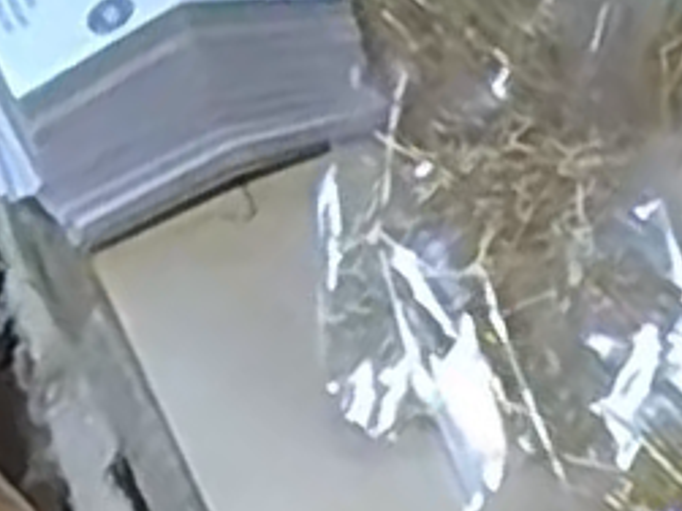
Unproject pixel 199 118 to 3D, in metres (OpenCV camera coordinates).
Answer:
(-0.039, -0.038, 0.475)

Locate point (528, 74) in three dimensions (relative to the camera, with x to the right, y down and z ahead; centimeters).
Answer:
(5.3, -5.1, 47.5)

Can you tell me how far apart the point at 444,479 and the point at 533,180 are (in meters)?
0.087

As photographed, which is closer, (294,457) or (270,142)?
(294,457)

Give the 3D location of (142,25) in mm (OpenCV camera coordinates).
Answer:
(-52, -61, 456)

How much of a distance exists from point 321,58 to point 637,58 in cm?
8.9

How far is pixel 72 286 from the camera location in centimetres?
49.5

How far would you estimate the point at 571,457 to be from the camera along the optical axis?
0.429 m

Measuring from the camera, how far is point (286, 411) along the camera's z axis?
0.449 metres

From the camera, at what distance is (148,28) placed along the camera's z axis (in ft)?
1.501

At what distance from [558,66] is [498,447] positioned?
112 millimetres

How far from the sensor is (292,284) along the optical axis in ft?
1.539

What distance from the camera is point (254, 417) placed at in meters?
0.450

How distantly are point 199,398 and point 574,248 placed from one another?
0.107 m

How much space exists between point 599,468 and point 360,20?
0.480 feet

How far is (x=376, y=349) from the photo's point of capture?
45.1 centimetres

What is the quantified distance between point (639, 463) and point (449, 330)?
0.203 feet

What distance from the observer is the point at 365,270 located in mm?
461

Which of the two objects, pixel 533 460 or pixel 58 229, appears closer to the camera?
pixel 533 460

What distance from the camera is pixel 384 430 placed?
44.1 centimetres
